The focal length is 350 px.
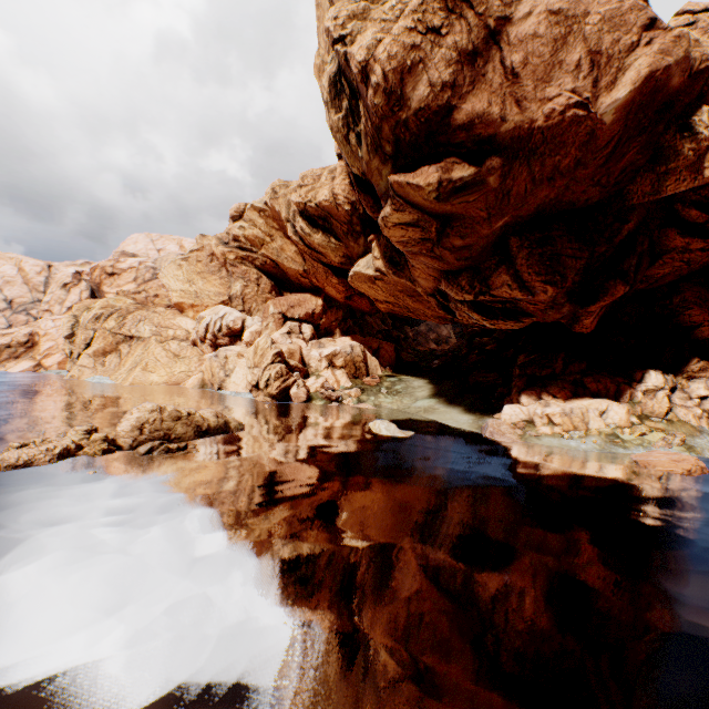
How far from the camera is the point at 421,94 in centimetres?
2139

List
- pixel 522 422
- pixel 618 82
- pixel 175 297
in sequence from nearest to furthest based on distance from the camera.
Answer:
pixel 618 82
pixel 522 422
pixel 175 297

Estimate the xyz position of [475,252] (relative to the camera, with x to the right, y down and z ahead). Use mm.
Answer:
(10324, -8722, 30172)

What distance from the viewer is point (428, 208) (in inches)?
1001

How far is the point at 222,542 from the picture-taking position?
12.5 meters

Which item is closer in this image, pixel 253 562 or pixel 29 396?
pixel 253 562

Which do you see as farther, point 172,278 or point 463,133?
point 172,278

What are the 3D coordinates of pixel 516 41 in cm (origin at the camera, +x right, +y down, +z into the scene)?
(914, -1763, 1997)

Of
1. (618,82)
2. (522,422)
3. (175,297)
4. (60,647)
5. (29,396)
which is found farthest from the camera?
(175,297)

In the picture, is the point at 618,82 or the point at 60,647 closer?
the point at 60,647

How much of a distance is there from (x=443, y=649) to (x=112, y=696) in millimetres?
7064

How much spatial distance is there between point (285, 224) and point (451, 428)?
123 ft

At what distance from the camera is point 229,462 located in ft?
69.0

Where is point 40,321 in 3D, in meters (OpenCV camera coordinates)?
(-65.01, -6.76, 73.38)

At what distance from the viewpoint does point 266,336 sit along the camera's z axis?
151 feet

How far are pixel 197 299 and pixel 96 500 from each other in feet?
190

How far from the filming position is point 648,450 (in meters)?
28.6

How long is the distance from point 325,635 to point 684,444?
35.0 m

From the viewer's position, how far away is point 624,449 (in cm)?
2875

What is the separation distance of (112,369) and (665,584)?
70.7m

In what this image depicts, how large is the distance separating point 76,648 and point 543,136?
2928 cm

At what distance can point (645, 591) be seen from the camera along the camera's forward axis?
36.2ft

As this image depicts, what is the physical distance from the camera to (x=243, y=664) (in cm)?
782
